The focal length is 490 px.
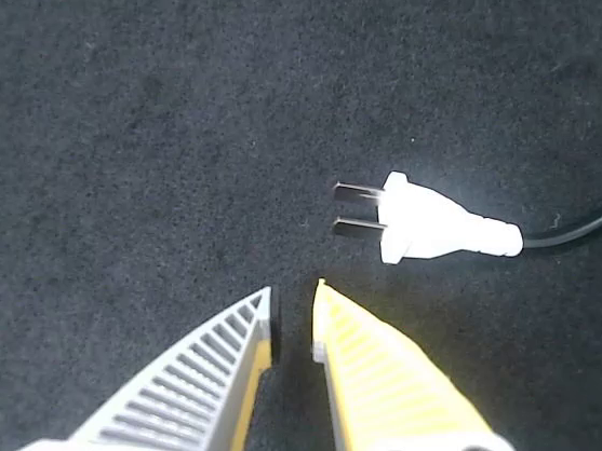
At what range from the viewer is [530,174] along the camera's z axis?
0.476ft

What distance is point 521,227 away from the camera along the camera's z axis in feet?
0.470

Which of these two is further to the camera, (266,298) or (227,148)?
(227,148)

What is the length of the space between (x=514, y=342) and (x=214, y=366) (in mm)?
87

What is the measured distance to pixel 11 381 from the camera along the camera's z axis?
0.462ft

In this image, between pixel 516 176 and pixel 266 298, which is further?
pixel 516 176

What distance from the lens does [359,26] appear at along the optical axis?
151mm

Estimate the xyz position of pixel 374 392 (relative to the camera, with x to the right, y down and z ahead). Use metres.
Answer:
(0.014, 0.032, 0.094)

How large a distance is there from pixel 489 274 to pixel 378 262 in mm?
32

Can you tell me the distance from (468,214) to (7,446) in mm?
146

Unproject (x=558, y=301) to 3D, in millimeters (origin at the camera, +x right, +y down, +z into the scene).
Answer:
(73, 22, 141)

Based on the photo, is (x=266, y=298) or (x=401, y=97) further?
(x=401, y=97)

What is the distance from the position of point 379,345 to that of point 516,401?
5.8 cm

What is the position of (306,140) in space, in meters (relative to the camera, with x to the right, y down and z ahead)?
(0.002, -0.025, 0.147)

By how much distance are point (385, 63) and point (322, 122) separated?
0.087ft

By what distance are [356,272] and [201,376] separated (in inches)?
2.33

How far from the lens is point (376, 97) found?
0.486 ft

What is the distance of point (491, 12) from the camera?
151mm

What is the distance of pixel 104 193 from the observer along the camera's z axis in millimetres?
146

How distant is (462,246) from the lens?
13.5cm

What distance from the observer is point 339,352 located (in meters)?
0.107
